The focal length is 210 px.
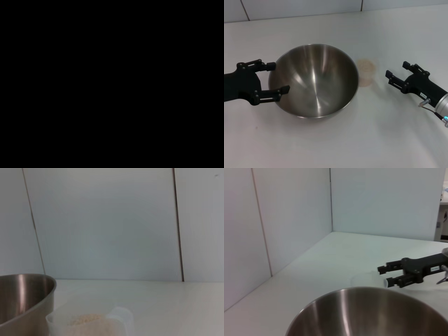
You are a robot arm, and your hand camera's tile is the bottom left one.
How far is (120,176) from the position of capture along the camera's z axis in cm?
48.4

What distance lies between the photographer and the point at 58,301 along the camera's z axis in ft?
1.553

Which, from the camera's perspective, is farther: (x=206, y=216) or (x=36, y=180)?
(x=36, y=180)

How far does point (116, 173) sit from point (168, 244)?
0.202m

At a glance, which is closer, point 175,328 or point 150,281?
point 175,328

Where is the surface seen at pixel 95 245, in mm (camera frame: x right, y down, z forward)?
(-49, -19, 556)

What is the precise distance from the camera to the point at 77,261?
59.3 centimetres

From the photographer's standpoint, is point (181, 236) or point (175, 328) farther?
point (181, 236)

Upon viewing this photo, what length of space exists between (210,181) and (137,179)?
14.7cm

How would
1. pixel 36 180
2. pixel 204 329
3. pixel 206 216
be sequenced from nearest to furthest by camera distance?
1. pixel 204 329
2. pixel 206 216
3. pixel 36 180

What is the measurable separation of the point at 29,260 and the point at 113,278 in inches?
11.37

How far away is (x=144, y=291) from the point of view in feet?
1.562

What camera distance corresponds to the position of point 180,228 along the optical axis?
0.461m

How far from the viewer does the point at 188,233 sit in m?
0.457

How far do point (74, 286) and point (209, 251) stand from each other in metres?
0.337

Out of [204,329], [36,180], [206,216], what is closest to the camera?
[204,329]

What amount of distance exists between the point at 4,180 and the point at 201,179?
1.791 ft

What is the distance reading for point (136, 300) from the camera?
440 millimetres

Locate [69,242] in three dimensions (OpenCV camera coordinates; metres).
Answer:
(-0.125, -0.029, 0.589)

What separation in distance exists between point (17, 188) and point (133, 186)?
0.357 m

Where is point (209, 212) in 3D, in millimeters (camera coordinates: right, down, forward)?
(191, -80, 431)

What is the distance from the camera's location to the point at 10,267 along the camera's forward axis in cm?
71.7

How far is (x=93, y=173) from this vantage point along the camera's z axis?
50.9 centimetres
